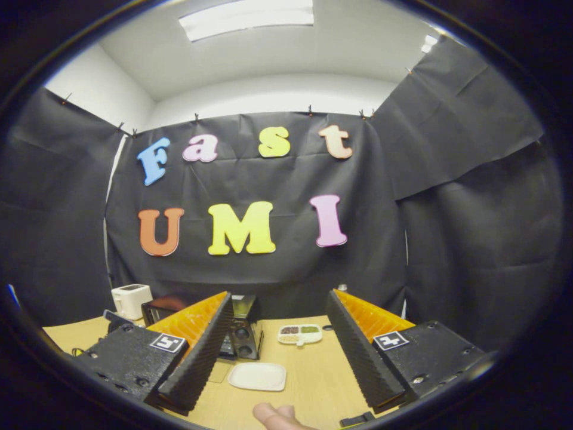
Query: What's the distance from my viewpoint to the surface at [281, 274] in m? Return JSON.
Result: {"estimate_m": 0.871}
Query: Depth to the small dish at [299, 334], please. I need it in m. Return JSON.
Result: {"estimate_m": 0.531}
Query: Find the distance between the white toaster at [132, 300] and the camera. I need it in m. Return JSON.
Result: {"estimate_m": 0.548}
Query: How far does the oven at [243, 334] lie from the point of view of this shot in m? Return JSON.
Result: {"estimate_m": 0.385}
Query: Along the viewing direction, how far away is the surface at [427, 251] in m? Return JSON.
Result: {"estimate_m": 0.696}
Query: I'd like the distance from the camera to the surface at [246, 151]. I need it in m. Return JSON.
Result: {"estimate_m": 1.032}
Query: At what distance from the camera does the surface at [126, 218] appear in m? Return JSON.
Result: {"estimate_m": 0.852}
